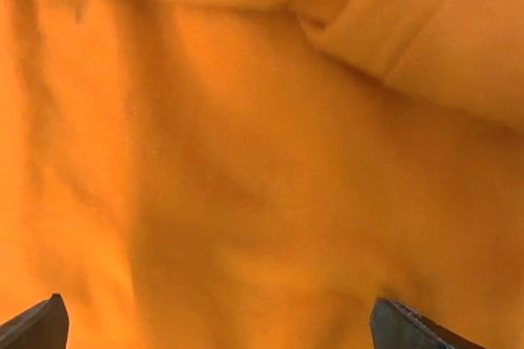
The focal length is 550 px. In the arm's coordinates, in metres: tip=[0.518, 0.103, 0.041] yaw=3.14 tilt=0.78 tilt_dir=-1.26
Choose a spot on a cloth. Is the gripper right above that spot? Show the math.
Cloth: at (217, 122)
Spot straight below the gripper: (239, 295)
Gap right in the picture ≈ -0.006 m
Gap up in the picture ≈ 0.052 m
Picture right, in the arm's axes = (cos(yaw), sin(yaw)) = (cos(3.14), sin(3.14)) = (-1.000, 0.002)
Picture up, in the arm's axes = (-sin(yaw), cos(yaw)) = (-0.002, -1.000)
Move = gap right · picture right + gap up · picture up = -0.006 · (-1.000, 0.002) + 0.052 · (-0.002, -1.000) = (0.006, -0.052) m
New position = tip + move = (0.518, 0.103) + (0.006, -0.052) = (0.524, 0.051) m
Distance to move = √(0.006² + (-0.052)²) = 0.052 m
Lined up (within 0.02 m)? 0.052 ≥ 0.02, so no
